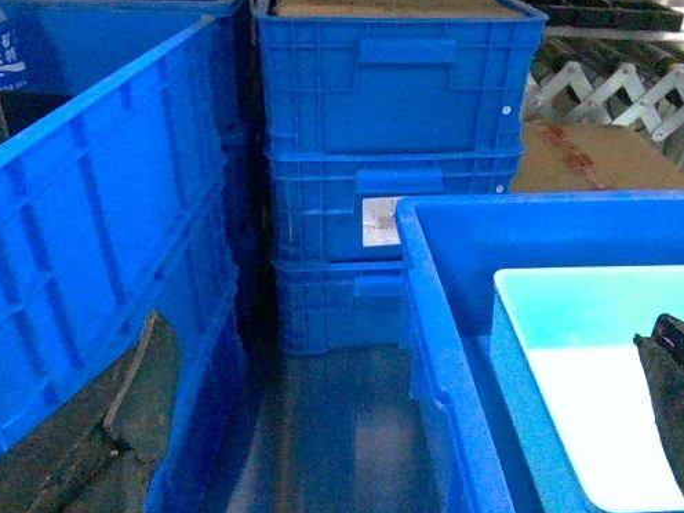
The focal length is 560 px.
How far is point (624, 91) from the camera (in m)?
1.144
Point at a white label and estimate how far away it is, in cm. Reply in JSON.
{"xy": [378, 211], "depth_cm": 69.2}
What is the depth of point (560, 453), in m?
0.378
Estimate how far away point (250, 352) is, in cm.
80.3
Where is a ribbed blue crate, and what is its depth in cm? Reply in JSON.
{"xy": [355, 84], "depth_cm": 61.4}
